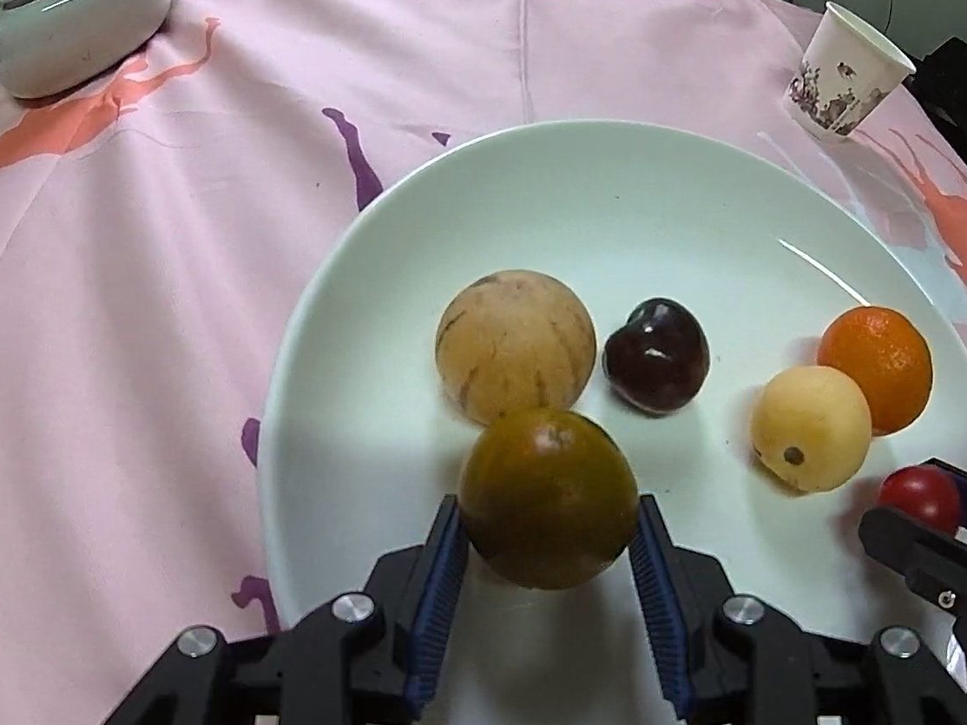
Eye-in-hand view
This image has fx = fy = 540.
**Which side of the frame, right or left, holds the pale yellow speckled round fruit seen at x=808, y=430?**
right

**Suppose something hits the dark cherry seen at x=659, y=352 on the side next to the pale yellow speckled round fruit seen at x=808, y=430. Does the dark cherry seen at x=659, y=352 move left or right in the image?**
left

**Which has fewer pixel columns between it and the image's left edge: the orange seen at x=871, y=344 or the dark cherry seen at x=659, y=352?**
the dark cherry

**Where, right or left, would the orange seen at x=871, y=344 be in a top-bottom flipped copy of the picture?**
right

